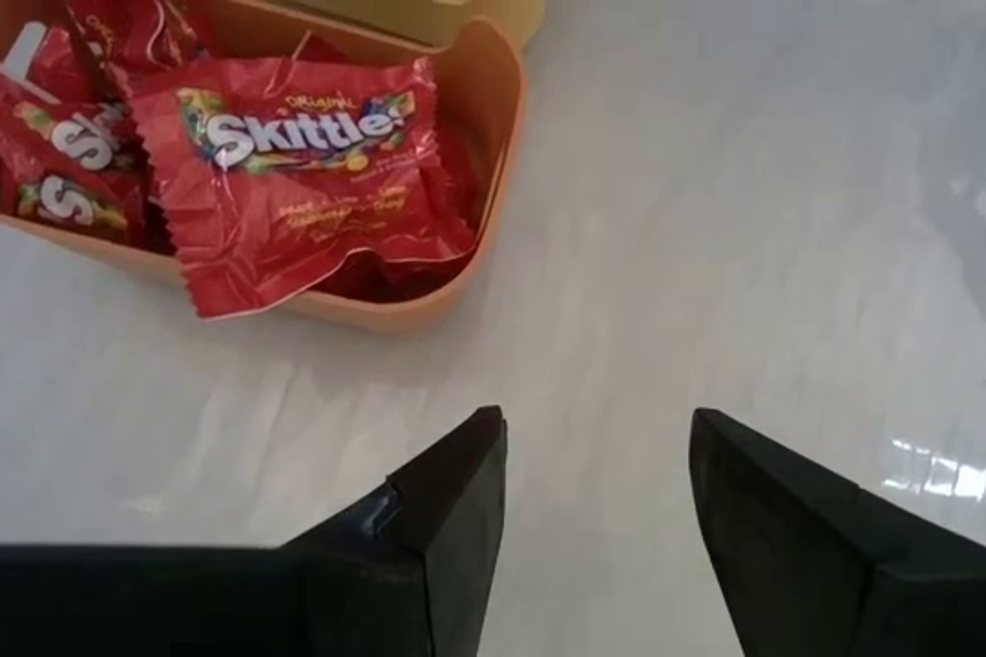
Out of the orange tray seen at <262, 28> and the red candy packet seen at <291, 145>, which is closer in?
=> That's the red candy packet.
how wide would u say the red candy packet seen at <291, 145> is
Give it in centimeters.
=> Probably around 7.2 centimeters.
